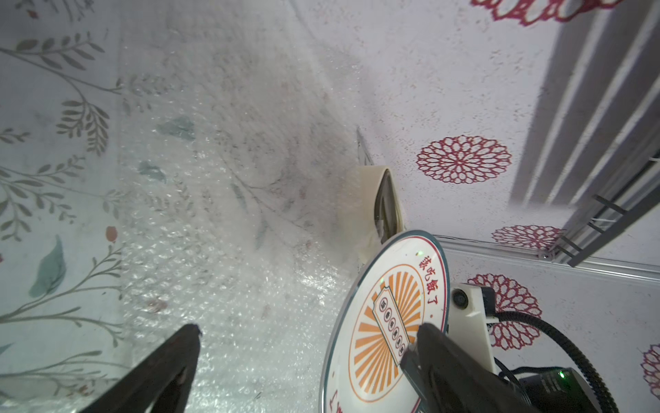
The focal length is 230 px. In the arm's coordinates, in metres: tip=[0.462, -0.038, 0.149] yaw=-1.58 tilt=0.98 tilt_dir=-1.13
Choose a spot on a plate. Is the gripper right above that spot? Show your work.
Plate: at (397, 297)
Where the gripper would land: (168, 262)
Error right in the image ≈ 0.120 m
Error up in the image ≈ -0.034 m
Image right, in the arm's axes = (cos(yaw), sin(yaw)) = (cos(-1.58), sin(-1.58)) = (-0.009, -1.000)
Image up, in the arm's axes = (-sin(yaw), cos(yaw)) = (1.000, -0.009)
Move = error right × image right + error up × image up = 0.120 × (-0.009, -1.000) + (-0.034) × (1.000, -0.009) = (-0.035, -0.120) m
New position = tip + move = (0.462, -0.038) + (-0.035, -0.120) = (0.427, -0.158) m
Distance to move = √((-0.035)² + (-0.120)²) = 0.125 m
Lined up (within 0.02 m)? 0.125 ≥ 0.02, so no
